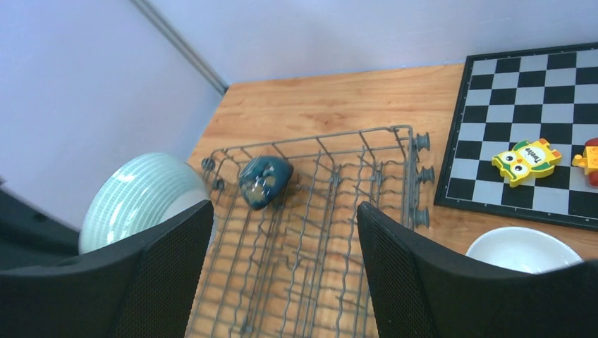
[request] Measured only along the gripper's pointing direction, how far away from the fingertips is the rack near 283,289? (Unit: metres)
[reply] 0.102 metres
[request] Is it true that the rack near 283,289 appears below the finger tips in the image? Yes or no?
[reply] yes
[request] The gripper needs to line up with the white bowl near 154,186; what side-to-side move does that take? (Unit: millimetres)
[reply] left 96 millimetres
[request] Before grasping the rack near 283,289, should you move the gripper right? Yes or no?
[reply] no
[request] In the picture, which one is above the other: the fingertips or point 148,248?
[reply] the fingertips
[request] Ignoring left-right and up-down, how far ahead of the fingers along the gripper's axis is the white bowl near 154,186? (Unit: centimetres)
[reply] 4.8 centimetres
